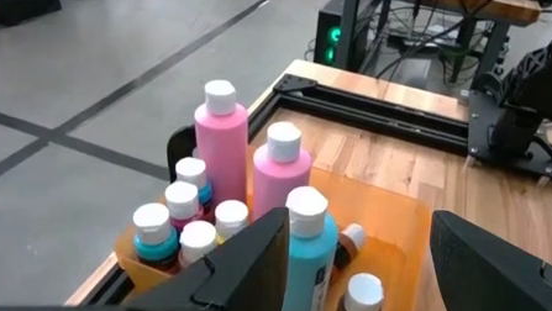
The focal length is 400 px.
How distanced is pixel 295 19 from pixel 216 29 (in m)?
0.670

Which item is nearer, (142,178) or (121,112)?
(142,178)

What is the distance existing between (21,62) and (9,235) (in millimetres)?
1364

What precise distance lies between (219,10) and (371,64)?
5.308 ft

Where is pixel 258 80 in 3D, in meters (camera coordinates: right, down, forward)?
(-0.098, -0.451, 2.465)

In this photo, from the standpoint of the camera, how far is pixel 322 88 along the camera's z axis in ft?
2.220

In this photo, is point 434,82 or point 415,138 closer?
point 415,138

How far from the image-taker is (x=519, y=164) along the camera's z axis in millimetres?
535

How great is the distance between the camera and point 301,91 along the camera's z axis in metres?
0.669

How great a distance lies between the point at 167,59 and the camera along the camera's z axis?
2.608 m

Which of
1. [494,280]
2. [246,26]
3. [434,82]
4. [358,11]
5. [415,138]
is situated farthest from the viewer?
[246,26]

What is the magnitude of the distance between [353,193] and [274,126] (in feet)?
0.497

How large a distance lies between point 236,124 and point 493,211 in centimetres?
34.9

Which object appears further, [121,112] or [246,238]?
[121,112]

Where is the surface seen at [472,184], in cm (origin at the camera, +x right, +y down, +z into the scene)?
(27.3, 4.0, 52.7)

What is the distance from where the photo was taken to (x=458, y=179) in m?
0.533

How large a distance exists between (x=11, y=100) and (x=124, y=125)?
23.70 inches

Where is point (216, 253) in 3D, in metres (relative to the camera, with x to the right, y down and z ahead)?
(-0.011, 0.019, 0.080)

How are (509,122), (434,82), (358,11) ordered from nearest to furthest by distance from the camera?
(509,122), (358,11), (434,82)

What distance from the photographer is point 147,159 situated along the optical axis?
184.4 cm

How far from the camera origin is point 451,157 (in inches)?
22.58

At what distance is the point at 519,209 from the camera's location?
49.1 cm

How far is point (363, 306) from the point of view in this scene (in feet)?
0.896
